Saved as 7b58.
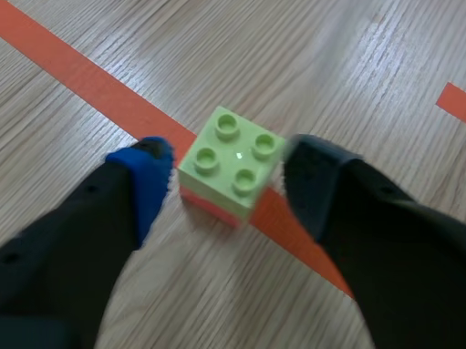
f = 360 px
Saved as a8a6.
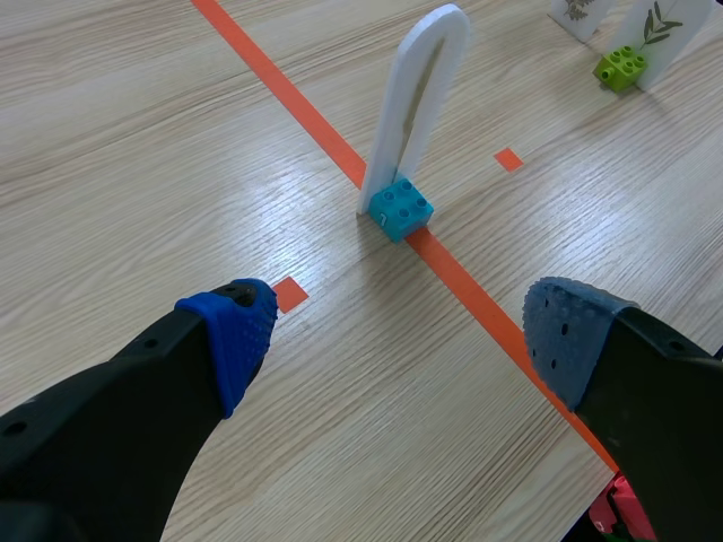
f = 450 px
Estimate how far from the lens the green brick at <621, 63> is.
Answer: 0.405 m
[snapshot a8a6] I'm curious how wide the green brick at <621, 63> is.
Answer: 0.042 m
